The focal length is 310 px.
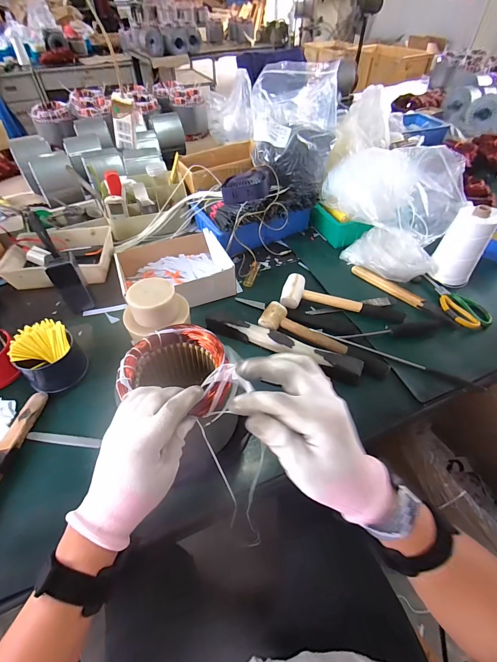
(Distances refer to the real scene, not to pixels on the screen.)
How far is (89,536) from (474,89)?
7.762 ft

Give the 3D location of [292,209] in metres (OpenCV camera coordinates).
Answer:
(0.116, -0.320, 0.808)

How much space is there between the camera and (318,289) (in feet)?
2.486

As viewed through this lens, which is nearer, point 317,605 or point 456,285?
point 317,605

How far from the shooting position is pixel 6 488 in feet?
1.501

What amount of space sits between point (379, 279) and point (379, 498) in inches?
22.80

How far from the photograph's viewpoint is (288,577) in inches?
22.67

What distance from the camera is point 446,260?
73.6 centimetres

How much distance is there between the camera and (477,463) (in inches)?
42.97

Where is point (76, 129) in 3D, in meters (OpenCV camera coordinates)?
(-0.624, -0.733, 1.111)

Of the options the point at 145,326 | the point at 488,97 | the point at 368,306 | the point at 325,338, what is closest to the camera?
the point at 145,326

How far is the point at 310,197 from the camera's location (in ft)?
2.630

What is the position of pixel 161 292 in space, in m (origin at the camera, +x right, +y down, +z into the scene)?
(-0.148, -0.066, 0.523)

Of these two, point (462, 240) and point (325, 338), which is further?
point (462, 240)

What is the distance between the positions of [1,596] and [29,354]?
1.105 ft

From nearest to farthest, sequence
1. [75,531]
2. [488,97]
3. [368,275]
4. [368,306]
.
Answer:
[75,531] < [368,306] < [368,275] < [488,97]

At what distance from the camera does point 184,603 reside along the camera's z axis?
588 millimetres

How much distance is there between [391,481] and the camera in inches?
10.88

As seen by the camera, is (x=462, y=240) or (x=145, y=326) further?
(x=462, y=240)

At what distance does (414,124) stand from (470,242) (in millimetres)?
1124

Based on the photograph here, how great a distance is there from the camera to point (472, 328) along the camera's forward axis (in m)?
0.643

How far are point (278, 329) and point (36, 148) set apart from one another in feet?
3.343

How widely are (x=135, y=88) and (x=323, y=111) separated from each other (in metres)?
1.068
